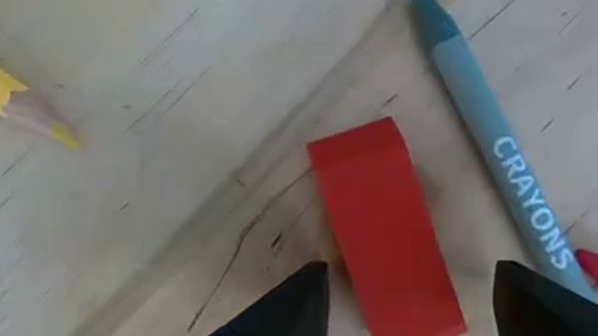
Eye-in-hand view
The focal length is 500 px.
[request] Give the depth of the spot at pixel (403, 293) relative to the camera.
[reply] 99 mm.
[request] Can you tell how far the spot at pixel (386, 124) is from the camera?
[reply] 105 mm.
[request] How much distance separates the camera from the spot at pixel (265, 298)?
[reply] 85 mm.
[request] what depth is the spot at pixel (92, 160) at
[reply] 112 mm.
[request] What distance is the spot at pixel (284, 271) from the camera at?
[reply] 110 mm.
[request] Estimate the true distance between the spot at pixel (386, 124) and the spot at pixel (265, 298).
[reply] 44 mm.
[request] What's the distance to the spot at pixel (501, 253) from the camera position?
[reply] 110 mm.
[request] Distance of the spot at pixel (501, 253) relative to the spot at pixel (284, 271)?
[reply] 50 mm.
